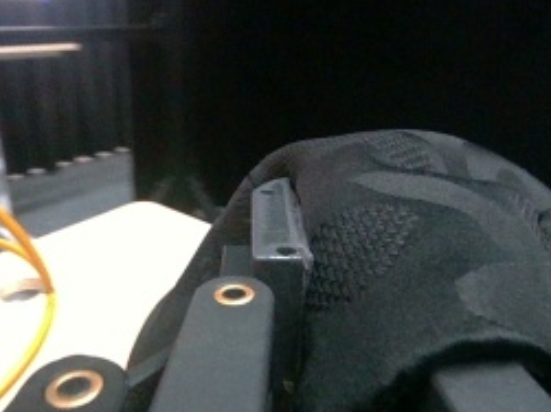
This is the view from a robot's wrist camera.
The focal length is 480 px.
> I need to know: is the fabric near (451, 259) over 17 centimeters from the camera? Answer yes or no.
No.
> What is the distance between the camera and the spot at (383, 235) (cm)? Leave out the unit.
8.1
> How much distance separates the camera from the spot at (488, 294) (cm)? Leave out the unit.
6.8
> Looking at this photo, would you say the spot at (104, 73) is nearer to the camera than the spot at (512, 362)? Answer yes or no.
No.
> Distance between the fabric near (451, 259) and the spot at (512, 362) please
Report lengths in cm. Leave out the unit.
1.7
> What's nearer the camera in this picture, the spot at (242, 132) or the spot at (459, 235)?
spot at (459, 235)
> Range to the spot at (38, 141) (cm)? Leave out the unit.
229.4
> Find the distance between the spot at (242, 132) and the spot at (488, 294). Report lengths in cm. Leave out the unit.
155.5
